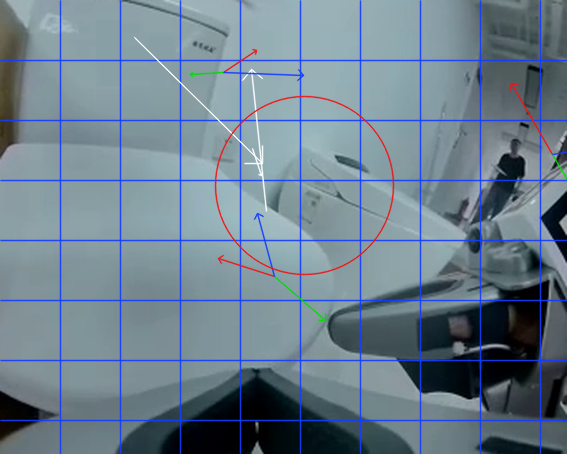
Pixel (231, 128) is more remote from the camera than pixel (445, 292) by 657 mm.
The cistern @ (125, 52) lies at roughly 324 mm from the camera.
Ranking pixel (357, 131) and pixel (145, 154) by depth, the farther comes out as pixel (357, 131).
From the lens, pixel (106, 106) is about 342 mm away.
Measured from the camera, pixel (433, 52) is 1460 mm away.
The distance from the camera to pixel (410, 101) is 1491 mm.
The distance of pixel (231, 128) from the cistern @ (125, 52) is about 476 mm.
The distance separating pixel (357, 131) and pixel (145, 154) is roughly 1129 mm.
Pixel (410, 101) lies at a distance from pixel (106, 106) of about 1714 mm.
